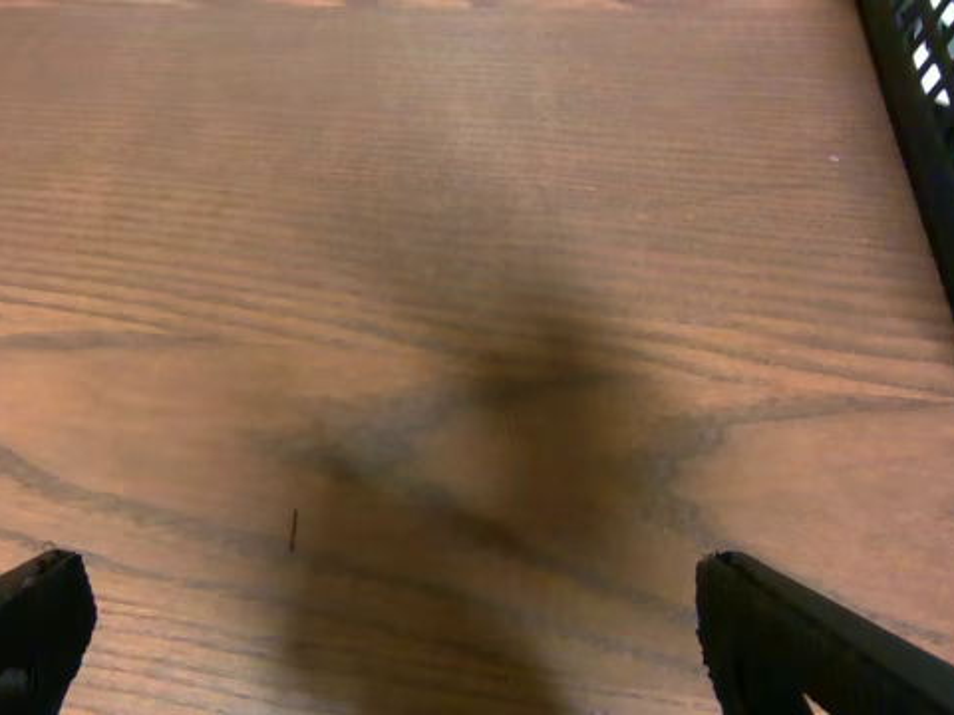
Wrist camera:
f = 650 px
Alignment to the black basket at [941, 40], two components please: lateral and vertical. Measure in mm. Number only. Use signs: + is left and down.
=> -199, -73
In the approach direction, what's the distance between the fingertips and the black basket at [941, 40]? Measure in mm. Number only.
=> 184
